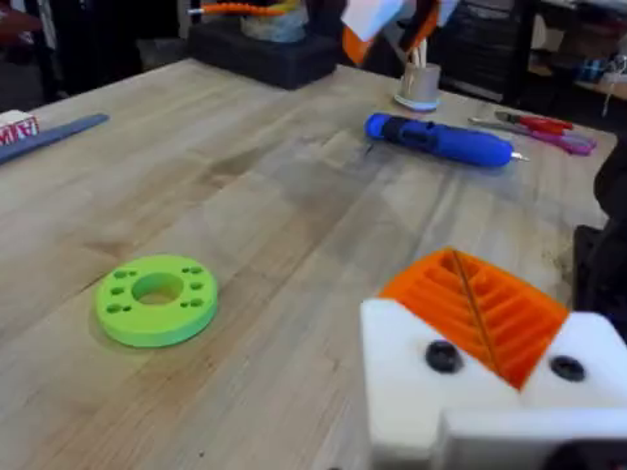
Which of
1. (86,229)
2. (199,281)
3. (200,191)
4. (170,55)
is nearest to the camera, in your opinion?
(199,281)

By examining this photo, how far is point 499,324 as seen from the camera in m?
0.129

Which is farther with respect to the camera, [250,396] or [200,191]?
[200,191]

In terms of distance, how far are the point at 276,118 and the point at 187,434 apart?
0.516m

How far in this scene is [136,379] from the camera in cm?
32.9

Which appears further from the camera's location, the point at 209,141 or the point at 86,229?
the point at 209,141

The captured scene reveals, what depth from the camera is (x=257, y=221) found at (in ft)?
1.629

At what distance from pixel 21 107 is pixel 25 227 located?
2472 mm

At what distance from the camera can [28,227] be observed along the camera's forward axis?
1.487ft

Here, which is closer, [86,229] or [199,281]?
[199,281]

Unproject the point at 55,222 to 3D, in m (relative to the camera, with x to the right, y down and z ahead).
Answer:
(-0.243, -0.012, 0.462)

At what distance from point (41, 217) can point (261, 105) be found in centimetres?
39.0

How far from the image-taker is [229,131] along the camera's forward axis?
0.668 metres

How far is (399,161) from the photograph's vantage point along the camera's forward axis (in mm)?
646

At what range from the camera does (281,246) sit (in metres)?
0.465

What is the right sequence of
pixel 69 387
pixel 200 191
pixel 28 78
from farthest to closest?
1. pixel 28 78
2. pixel 200 191
3. pixel 69 387

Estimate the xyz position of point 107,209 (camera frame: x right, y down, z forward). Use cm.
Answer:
(-20.5, -2.5, 48.8)

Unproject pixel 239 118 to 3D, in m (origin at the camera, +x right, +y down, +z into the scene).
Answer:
(-0.107, -0.171, 0.705)

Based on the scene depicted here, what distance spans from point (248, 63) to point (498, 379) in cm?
81.6

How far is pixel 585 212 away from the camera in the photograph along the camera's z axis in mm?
580

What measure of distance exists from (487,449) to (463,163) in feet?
2.036

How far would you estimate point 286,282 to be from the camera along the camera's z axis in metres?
0.423

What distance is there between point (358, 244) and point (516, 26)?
4.291ft
